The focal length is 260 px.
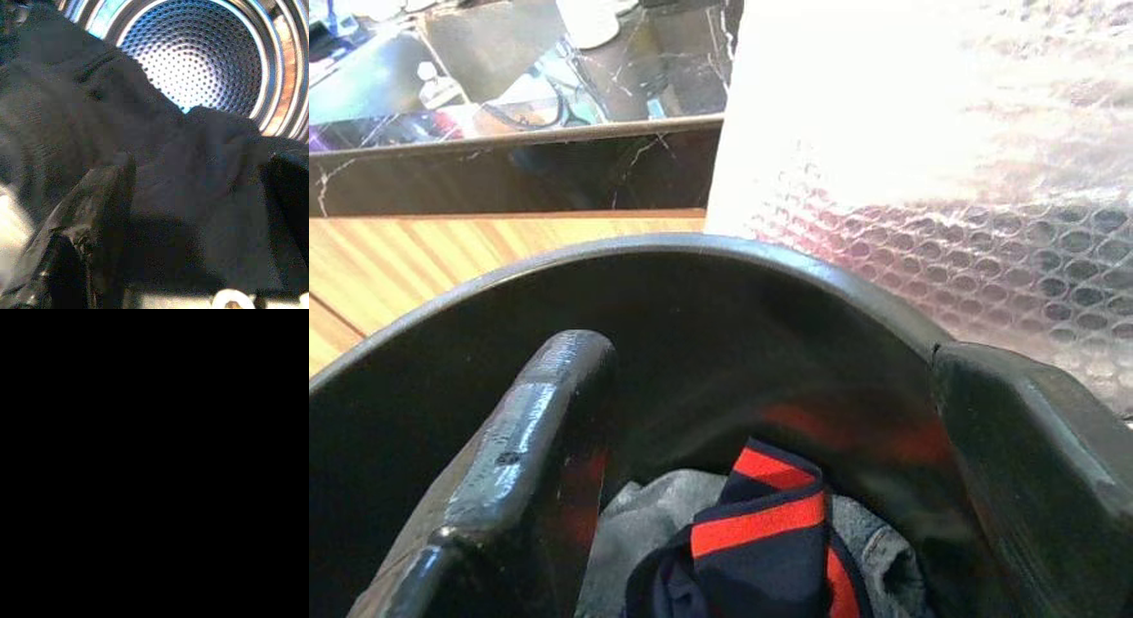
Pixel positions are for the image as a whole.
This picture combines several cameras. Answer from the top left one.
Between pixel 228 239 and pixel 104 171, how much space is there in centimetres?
5.3

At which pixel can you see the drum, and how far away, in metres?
(196, 58), 0.527 metres

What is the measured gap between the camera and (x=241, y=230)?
96mm

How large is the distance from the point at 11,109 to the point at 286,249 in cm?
11.2

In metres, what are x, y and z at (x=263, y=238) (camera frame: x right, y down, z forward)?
(0.039, 0.030, 0.091)

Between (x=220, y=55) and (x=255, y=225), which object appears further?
(x=220, y=55)

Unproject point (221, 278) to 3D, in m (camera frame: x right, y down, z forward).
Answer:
(0.022, 0.041, 0.085)

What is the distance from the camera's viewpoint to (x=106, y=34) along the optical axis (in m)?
0.520

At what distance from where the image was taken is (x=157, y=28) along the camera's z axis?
52.4 cm

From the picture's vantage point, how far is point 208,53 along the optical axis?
1.715ft

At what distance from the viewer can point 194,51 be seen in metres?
0.526

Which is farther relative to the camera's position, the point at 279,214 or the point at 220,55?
the point at 220,55

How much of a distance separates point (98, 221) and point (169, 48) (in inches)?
20.65

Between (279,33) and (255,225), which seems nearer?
(255,225)

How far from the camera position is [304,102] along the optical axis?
479 mm

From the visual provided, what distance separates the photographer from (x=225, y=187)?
4.33 inches

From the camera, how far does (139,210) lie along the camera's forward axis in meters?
0.095

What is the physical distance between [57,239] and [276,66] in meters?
0.548
